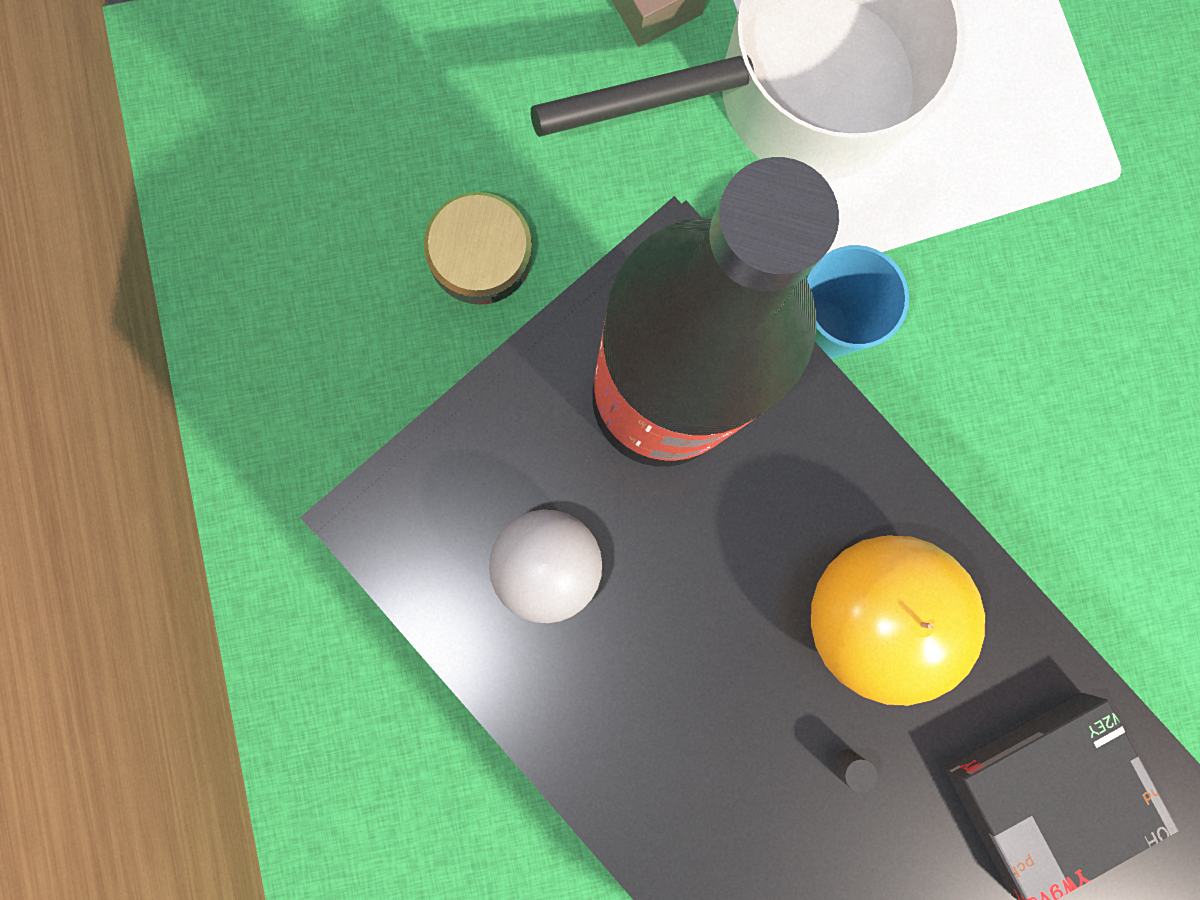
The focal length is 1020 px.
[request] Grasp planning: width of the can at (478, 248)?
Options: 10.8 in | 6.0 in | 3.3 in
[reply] 3.3 in
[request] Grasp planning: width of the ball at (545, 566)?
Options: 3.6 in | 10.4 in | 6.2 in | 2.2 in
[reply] 2.2 in
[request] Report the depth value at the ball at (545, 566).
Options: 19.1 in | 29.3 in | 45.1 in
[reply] 19.1 in
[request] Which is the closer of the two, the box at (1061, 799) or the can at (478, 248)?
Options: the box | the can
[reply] the box
